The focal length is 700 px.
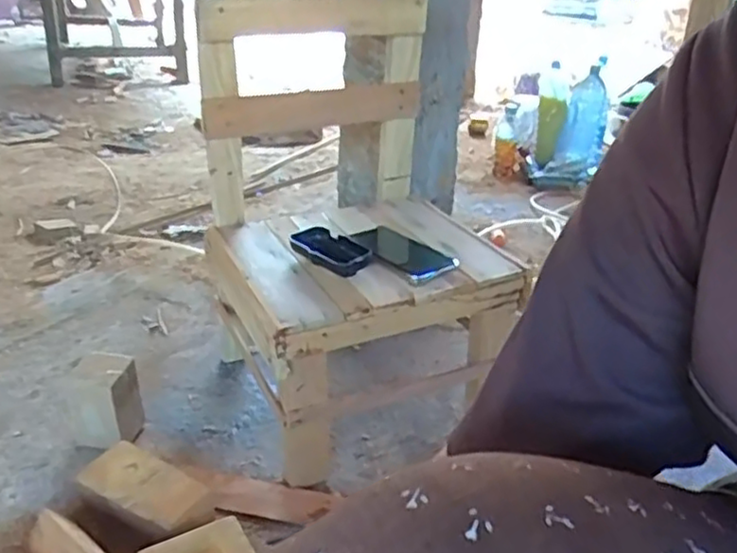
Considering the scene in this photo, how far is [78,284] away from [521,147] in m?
1.271

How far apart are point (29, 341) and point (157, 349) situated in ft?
0.670

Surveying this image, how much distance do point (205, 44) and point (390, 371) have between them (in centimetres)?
53.8

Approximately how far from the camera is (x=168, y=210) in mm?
1669

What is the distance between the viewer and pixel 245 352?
1.062 m

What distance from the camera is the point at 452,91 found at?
3.822ft

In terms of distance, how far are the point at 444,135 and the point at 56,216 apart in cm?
97.1

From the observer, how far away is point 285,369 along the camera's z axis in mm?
738

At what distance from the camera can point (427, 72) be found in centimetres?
105.3

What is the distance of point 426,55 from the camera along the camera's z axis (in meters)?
1.009

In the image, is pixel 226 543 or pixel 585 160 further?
pixel 585 160

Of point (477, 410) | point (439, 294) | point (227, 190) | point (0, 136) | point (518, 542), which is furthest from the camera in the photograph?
point (0, 136)

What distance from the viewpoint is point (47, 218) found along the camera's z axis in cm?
159.7

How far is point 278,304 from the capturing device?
762mm

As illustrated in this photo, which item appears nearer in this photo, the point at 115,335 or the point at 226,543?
the point at 226,543

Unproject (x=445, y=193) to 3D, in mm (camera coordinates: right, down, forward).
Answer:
(134, -145, 1220)

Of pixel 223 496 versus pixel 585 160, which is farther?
pixel 585 160

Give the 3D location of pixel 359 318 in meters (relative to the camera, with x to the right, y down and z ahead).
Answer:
(-0.009, 0.045, 0.753)

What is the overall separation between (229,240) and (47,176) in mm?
1235

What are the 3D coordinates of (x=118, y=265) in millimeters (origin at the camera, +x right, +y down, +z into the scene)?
(-484, -22, 1366)

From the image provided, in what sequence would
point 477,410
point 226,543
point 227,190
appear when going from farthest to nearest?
1. point 227,190
2. point 226,543
3. point 477,410

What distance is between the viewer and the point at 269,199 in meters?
1.740

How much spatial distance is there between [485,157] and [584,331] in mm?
1854
